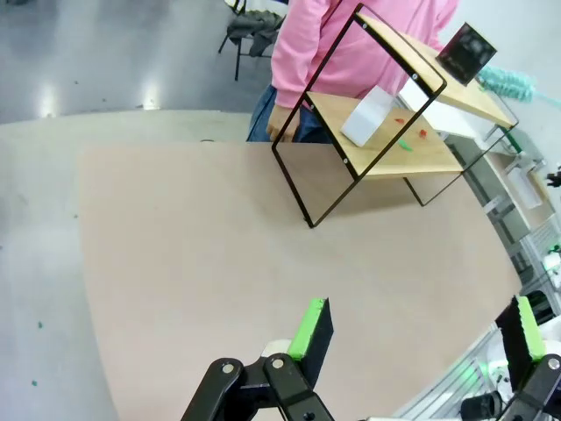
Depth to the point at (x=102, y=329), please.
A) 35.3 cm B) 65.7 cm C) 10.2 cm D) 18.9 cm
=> A)
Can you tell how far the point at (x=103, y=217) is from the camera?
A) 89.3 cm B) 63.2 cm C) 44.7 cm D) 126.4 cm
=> C)
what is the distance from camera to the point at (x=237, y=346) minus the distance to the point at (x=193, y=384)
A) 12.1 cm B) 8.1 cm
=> B)
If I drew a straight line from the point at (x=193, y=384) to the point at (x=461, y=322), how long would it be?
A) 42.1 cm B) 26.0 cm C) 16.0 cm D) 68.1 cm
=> D)
